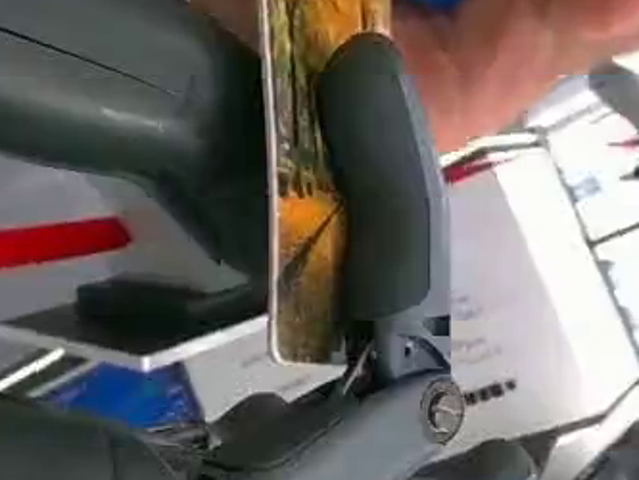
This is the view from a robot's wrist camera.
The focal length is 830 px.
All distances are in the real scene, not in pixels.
distance from point (547, 212) to point (603, 194) ... 0.5 m.
estimated 3D distance, point (570, 342) to point (517, 298) ... 0.4 m.
camera depth of point (517, 298) ... 5.1 m.
point (547, 212) depth estimate ... 5.3 m.
measured distance point (208, 400) to point (532, 312) ... 2.7 m.
sensor-to-point (208, 400) distance ... 6.4 m.
estimated depth of point (532, 312) ... 5.0 m.
point (570, 342) range from camera ... 5.0 m.
